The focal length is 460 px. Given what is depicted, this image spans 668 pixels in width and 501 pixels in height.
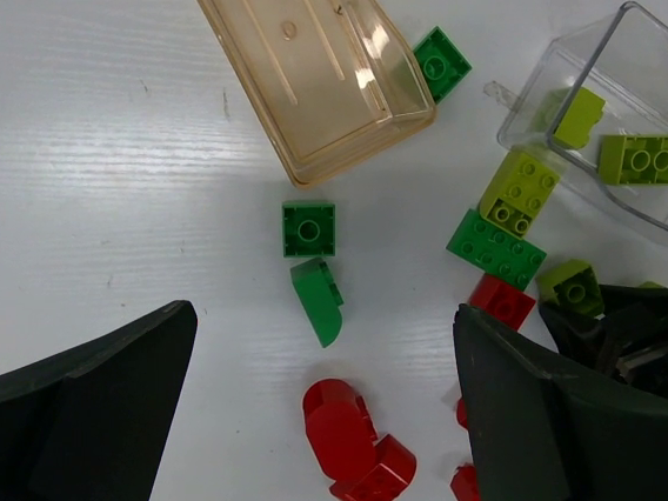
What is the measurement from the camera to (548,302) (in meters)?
0.315

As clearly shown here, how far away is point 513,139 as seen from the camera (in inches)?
11.83

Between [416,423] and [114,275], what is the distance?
235mm

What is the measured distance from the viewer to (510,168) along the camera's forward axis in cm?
29.2

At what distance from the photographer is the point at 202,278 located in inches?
11.65

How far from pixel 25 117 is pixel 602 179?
0.361 meters

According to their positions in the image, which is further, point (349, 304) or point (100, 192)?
point (349, 304)

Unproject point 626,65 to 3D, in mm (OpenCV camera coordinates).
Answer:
(191, -121, 301)

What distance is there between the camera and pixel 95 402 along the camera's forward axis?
0.303 feet

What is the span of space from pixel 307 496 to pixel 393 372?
0.387 ft

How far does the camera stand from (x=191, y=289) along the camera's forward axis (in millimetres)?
297

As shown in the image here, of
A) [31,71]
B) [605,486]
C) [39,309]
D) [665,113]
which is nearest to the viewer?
[605,486]

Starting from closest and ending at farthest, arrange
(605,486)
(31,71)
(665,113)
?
1. (605,486)
2. (31,71)
3. (665,113)

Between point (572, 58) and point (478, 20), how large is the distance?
0.068 metres

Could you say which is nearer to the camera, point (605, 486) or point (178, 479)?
point (605, 486)

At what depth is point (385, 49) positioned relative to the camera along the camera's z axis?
278 mm

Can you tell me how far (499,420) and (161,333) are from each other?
0.088 metres

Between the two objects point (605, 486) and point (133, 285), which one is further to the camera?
point (133, 285)

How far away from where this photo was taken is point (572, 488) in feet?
0.220

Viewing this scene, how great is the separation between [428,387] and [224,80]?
248 mm

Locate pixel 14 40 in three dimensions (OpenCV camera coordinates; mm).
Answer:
(-175, -115, 255)

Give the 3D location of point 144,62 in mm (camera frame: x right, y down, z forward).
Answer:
(-108, -107, 265)

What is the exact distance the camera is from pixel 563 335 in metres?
0.293
